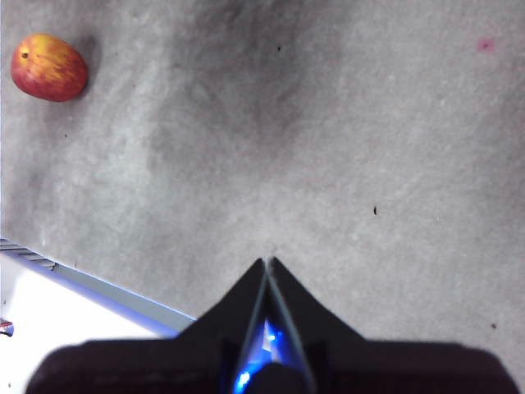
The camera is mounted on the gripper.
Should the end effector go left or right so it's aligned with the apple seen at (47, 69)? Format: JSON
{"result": "left"}
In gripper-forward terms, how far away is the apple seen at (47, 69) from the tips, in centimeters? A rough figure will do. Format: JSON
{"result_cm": 31}
